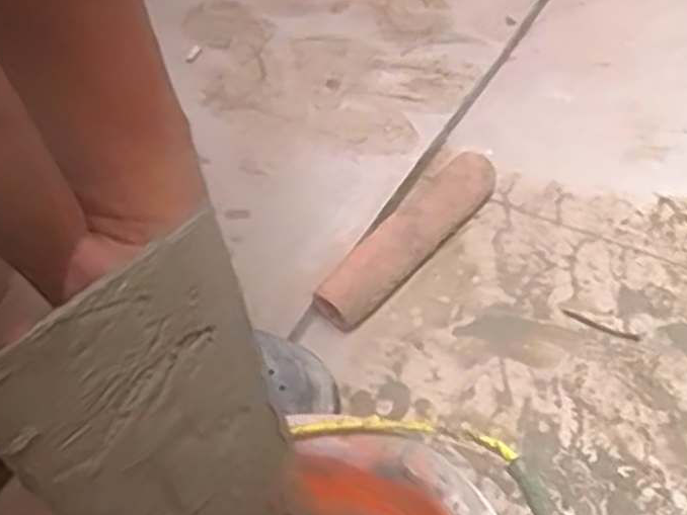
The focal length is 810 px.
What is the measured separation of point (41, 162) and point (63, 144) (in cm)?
22.4

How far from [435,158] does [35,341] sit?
24.90 inches

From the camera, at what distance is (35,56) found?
0.340 metres

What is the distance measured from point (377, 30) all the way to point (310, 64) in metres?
0.094

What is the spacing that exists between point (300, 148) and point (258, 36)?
21.3cm

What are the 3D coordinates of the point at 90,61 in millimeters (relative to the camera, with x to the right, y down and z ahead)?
(-103, -81, 341)

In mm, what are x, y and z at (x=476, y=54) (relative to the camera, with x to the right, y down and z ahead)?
(155, -236, 928)

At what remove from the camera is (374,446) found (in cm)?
49.8

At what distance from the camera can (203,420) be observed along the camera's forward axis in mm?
372

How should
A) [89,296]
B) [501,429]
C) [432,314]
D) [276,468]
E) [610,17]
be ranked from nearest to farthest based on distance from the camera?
1. [89,296]
2. [276,468]
3. [501,429]
4. [432,314]
5. [610,17]

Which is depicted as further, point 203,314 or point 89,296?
point 203,314

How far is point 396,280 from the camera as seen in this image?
2.511 ft

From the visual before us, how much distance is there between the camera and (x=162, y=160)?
0.359 metres

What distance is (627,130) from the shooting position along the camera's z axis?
867 mm

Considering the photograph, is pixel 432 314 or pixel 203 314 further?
pixel 432 314

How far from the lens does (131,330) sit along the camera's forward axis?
328 millimetres

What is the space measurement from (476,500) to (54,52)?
0.322 metres

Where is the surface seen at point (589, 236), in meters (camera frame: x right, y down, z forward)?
(0.243, -0.021, 0.787)

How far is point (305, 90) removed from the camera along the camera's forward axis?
95.7 centimetres

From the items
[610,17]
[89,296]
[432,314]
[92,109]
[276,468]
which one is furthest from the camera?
[610,17]

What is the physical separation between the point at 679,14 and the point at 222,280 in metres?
0.825

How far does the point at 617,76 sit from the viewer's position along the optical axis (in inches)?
36.30
